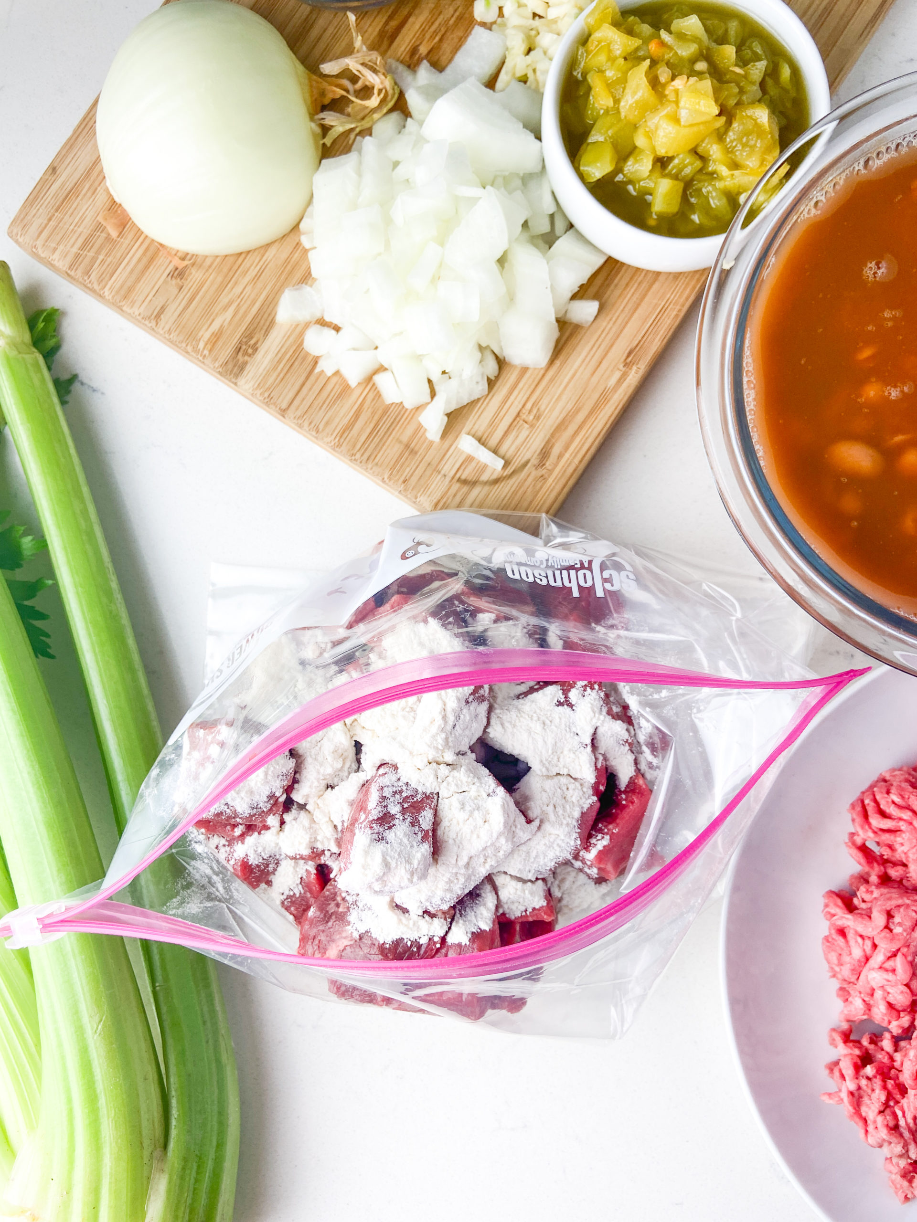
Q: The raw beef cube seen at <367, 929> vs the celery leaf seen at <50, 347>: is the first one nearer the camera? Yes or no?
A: Yes
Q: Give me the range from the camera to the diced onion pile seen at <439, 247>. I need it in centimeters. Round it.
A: 42 centimeters
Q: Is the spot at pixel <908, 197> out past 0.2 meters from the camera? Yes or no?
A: Yes
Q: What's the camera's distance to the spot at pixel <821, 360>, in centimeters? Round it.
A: 35 centimeters
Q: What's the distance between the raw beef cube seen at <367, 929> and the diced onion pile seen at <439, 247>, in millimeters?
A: 214 millimeters
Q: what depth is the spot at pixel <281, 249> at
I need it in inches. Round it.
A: 17 inches
